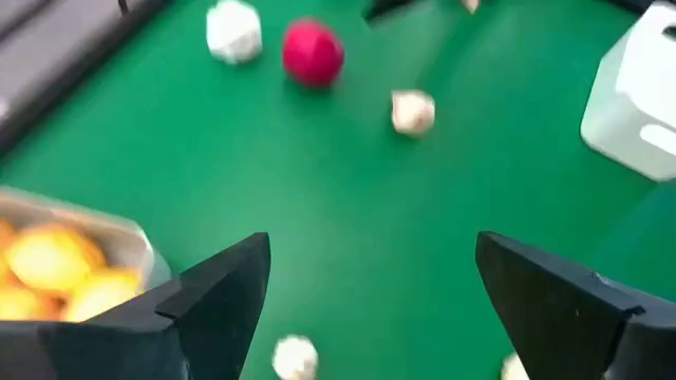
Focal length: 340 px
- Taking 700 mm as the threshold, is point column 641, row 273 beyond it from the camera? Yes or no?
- no
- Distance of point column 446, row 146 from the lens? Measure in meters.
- 0.405 m
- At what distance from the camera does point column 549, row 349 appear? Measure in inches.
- 2.9 in
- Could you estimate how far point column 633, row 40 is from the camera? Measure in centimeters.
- 43.7 cm
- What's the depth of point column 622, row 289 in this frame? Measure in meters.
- 0.068 m
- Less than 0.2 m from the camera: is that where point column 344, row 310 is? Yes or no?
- no
